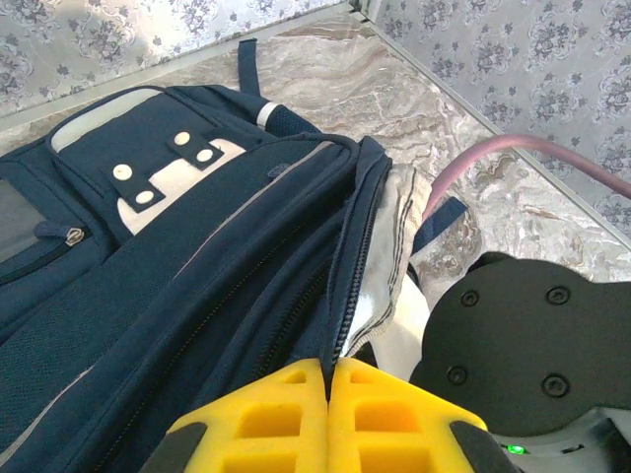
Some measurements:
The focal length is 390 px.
please estimate depth for point (166, 23)
(in millimetres) Roughly is fine.
476
Give the depth of point (117, 226) relative to the camera. (in millimetres) Roughly is fine.
306
How far back from the lens is point (277, 81) in millimetres? Roughly is fine.
530
Need to know the nearer one: point (287, 451) or point (343, 374).
point (287, 451)
